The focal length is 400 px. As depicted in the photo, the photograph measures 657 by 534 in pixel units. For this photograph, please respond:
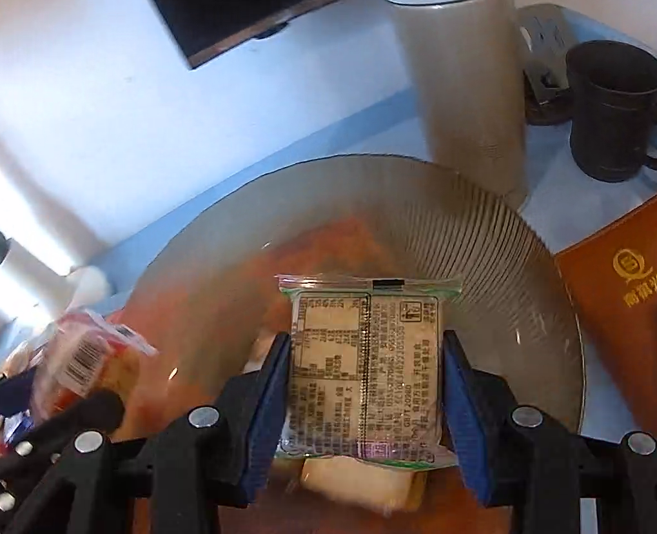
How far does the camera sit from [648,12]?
1.169 ft

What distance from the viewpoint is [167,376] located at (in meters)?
0.235

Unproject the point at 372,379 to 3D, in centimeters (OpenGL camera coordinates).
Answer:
(1.3, -3.5, -11.9)

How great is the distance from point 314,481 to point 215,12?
28.3cm

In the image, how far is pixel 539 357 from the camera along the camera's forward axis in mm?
145

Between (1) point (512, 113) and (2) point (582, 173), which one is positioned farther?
(2) point (582, 173)

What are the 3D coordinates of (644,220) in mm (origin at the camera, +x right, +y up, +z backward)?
(203, 28, -196)

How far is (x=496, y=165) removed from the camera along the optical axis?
0.230 meters

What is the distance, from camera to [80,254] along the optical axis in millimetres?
443

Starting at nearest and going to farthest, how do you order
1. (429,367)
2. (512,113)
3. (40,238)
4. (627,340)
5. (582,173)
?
(429,367) < (627,340) < (512,113) < (582,173) < (40,238)

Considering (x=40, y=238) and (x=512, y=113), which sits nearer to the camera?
(x=512, y=113)

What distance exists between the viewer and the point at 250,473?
7.2cm

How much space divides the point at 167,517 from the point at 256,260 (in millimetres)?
207

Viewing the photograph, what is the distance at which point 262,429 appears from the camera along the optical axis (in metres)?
0.086

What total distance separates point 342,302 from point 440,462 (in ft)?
0.204

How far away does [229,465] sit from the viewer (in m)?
0.070

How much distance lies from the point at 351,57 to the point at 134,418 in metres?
0.371

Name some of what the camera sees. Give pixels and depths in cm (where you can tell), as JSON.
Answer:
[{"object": "pale yellow snack", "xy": [356, 485], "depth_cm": 16.4}, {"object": "dark mug", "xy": [614, 115], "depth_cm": 19.7}, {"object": "tall beige flask", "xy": [461, 75], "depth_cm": 18.4}, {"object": "ribbed amber glass plate", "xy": [530, 283]}, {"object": "green-edged snack packet", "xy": [367, 372], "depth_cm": 12.0}]
